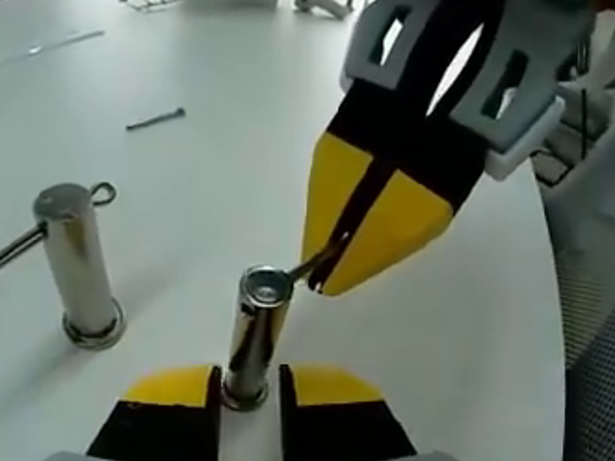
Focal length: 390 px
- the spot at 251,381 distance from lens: 124 millimetres
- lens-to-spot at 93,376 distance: 125 millimetres
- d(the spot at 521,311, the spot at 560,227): 134 millimetres
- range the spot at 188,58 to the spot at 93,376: 380 millimetres
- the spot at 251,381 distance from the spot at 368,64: 114 millimetres
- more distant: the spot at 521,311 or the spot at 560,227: The spot at 560,227
